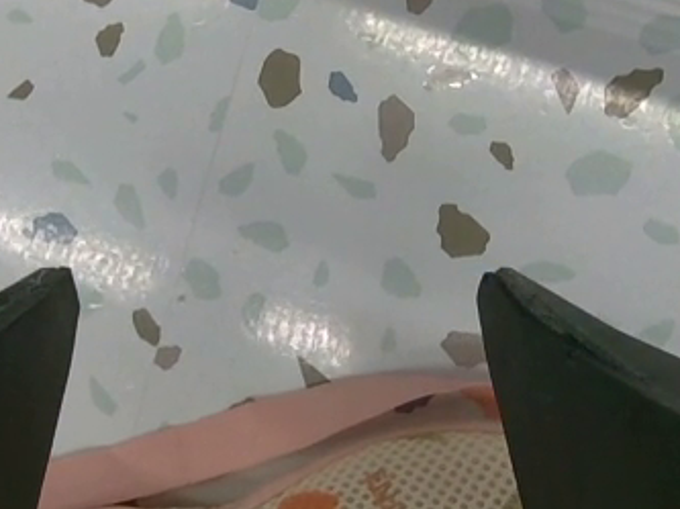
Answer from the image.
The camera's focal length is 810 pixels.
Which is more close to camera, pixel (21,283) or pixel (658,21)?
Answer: pixel (21,283)
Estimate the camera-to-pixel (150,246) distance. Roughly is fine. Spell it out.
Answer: eleven inches
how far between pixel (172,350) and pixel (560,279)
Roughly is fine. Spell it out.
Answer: five inches
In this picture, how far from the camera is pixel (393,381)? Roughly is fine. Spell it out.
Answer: eleven inches
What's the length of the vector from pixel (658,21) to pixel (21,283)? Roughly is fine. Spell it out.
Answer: eight inches
